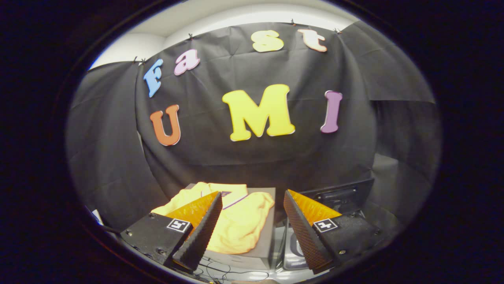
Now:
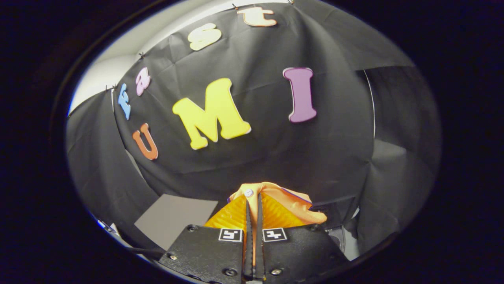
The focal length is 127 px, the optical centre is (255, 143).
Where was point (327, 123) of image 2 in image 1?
[343, 137]
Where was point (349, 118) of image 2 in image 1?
[359, 135]
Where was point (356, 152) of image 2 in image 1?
[360, 161]
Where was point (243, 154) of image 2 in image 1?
[279, 150]
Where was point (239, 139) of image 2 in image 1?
[280, 137]
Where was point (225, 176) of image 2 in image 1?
[255, 168]
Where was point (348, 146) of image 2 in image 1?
[355, 155]
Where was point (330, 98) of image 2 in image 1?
[350, 119]
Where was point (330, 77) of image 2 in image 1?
[352, 104]
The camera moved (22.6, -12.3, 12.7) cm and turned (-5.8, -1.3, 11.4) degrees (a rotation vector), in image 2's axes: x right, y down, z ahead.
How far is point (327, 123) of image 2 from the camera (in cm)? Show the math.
Same point in image 1: (343, 137)
Lens distortion: too large to triangulate
Estimated depth ≈ 51.1 cm
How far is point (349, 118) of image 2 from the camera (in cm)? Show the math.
Same point in image 1: (359, 135)
Lens distortion: too large to triangulate
Estimated depth ≈ 46.0 cm
